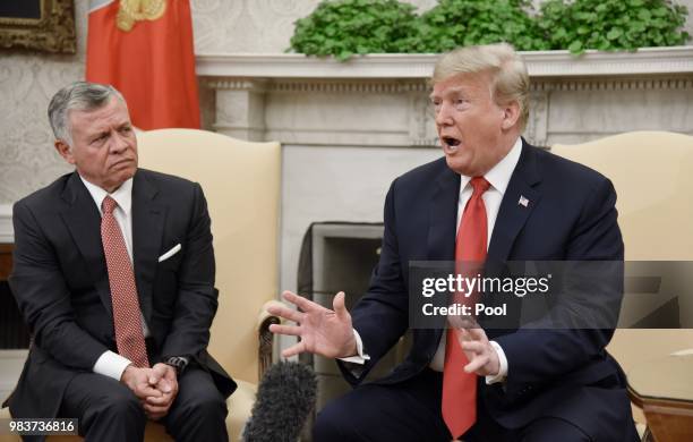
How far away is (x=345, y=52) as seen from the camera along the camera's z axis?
150 inches

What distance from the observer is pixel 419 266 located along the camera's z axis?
7.29 ft

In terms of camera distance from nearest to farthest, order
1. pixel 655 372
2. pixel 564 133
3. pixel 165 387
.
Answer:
pixel 655 372 → pixel 165 387 → pixel 564 133

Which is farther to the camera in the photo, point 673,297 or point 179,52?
point 179,52

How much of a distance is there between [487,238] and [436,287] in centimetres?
18

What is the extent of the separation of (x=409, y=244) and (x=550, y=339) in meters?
0.45

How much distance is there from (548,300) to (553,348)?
16 centimetres

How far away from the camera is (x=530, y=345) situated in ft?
6.45

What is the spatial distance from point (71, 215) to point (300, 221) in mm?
1856

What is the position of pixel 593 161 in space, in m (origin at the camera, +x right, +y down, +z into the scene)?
(0.76, -0.18, 2.77)

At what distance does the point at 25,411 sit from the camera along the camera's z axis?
7.89 feet

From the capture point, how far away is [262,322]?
2730 millimetres

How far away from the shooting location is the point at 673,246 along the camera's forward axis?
104 inches

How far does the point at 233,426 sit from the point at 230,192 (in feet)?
2.86

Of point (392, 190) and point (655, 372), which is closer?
point (655, 372)

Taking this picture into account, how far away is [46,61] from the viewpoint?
14.4ft

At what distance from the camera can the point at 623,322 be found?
2523 millimetres

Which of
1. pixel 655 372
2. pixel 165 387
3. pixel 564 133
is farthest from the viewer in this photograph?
pixel 564 133

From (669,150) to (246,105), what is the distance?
2.07m

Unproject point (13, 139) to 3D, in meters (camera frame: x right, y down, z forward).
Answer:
(-1.64, -0.40, 4.42)

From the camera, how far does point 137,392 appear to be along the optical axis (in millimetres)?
2301

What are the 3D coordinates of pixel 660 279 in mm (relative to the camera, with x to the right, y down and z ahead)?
(901, 167, 2580)

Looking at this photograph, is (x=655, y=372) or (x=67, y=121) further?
(x=67, y=121)
